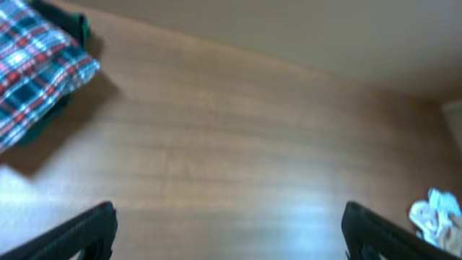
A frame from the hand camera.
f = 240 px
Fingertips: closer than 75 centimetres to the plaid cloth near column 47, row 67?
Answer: Yep
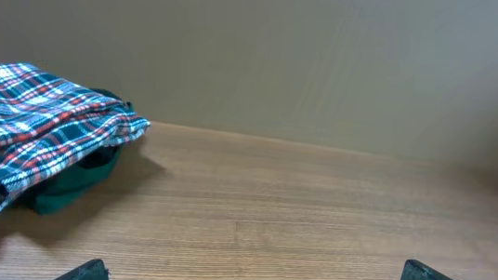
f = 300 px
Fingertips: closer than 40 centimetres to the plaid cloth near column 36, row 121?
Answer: Yep
